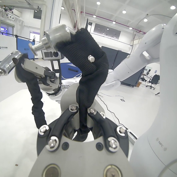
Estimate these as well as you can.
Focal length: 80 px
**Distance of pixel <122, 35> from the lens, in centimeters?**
Maybe 629.1 centimeters.

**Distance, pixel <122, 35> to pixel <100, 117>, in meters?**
Straight line: 7.937 meters.

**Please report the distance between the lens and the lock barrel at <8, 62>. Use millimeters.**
The lock barrel at <8, 62> sits about 108 millimeters away.

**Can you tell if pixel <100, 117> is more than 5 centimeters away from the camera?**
Yes

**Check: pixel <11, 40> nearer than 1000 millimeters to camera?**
No

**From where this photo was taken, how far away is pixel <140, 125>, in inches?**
Maybe 64.6 inches.

